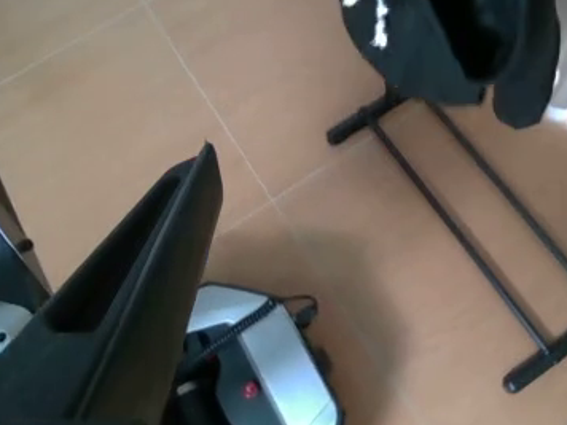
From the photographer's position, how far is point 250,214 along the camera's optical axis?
53.49 inches

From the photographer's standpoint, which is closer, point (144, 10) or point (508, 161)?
point (508, 161)

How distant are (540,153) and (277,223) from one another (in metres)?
0.696

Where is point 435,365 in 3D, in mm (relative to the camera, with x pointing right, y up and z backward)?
(346, -347, -1142)

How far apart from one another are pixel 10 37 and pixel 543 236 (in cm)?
165.8

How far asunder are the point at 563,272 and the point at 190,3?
51.93 inches

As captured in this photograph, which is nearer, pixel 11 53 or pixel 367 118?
pixel 367 118

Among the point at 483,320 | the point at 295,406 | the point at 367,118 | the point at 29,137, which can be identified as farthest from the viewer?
the point at 29,137

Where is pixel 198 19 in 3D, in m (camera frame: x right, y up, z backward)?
(-0.249, 0.584, -1.599)

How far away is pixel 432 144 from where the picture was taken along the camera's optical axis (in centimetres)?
130.7

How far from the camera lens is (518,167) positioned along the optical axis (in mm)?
1229

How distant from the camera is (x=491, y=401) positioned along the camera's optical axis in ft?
3.570

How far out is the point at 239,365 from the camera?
1.004 metres

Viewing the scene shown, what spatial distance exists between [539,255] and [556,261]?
0.140ft

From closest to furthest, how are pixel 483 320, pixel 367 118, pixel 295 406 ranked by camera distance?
pixel 295 406 → pixel 483 320 → pixel 367 118

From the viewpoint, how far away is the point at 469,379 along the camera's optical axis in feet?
3.654

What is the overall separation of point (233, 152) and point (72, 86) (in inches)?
21.34

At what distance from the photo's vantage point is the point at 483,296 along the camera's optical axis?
1.160 metres

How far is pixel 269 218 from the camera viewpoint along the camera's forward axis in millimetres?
1345

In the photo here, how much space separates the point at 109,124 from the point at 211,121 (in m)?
0.291

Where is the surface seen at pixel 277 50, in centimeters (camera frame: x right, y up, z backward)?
(-1.1, 47.4, -151.1)

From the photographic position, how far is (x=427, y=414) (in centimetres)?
111.5

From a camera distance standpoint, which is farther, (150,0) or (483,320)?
(150,0)
